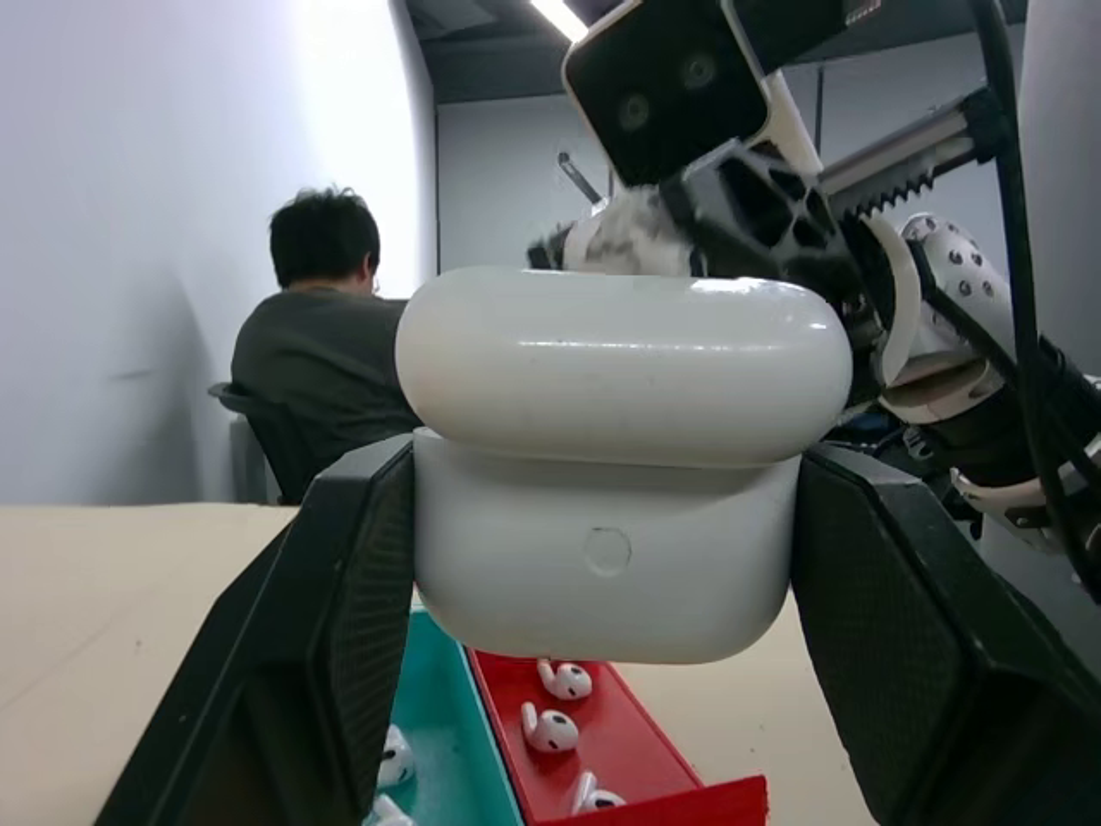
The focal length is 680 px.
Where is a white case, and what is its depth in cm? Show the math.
Location: (618, 465)
Edge pixels: (414, 457), (796, 477)
Size in the image = √((796 - 414)² + (477 - 457)²) = 383 px
Physical size ≈ 5.1 cm
Depth = focal length × physical size / size in the image = 680 × 5.1 / 383 = 9.1 cm
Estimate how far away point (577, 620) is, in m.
0.088
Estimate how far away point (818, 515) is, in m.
0.086
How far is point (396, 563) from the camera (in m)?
0.084
